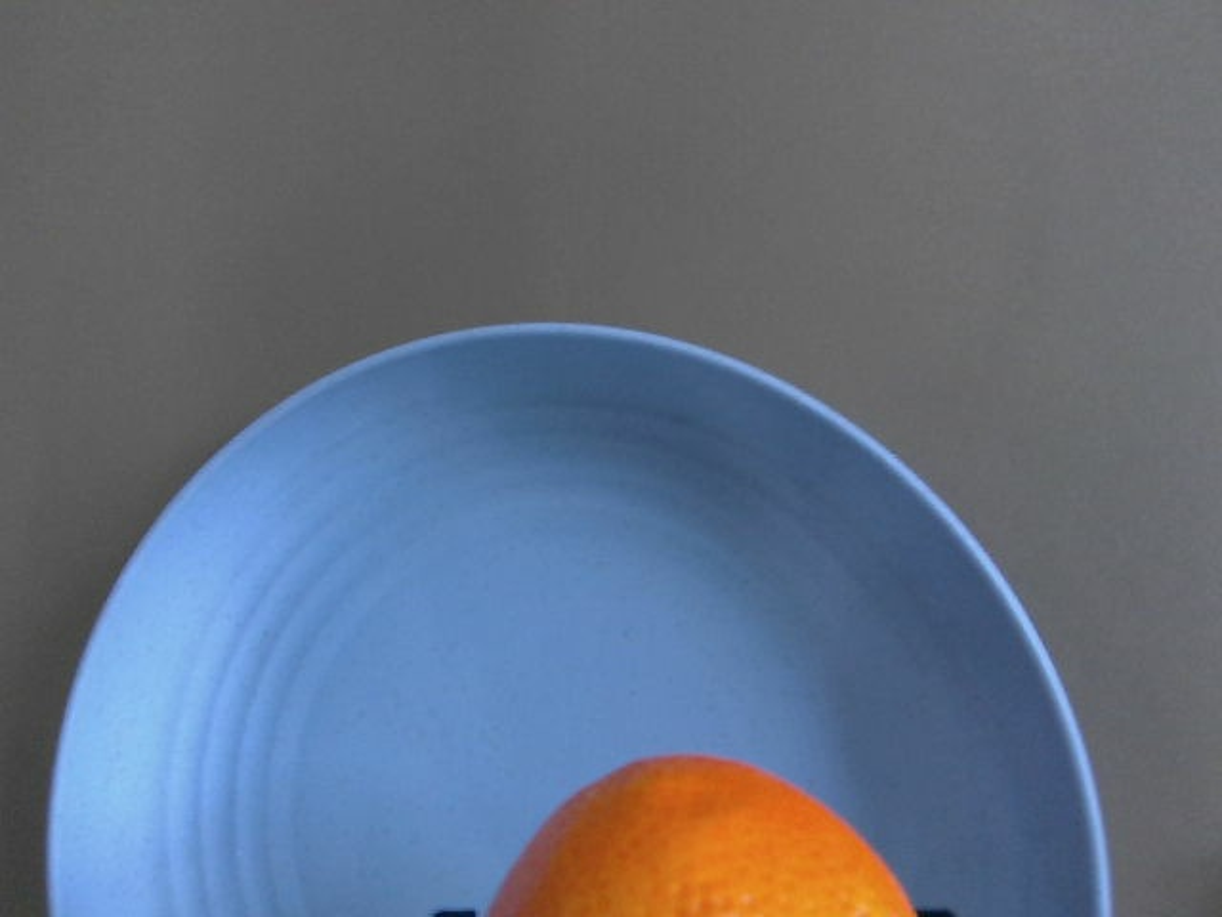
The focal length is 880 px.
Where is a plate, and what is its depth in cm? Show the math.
Position in the image: (510, 562)
Edges: (100, 620), (1028, 620)
Span in the image = 1028 - 100 = 928 px
Physical span ≈ 20.0 cm
Depth = focal length * physical span / span in the image = 880 * 20.0 / 928 = 19.0 cm
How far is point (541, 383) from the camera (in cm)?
20.1
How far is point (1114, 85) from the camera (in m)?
0.203
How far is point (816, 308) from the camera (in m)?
0.208
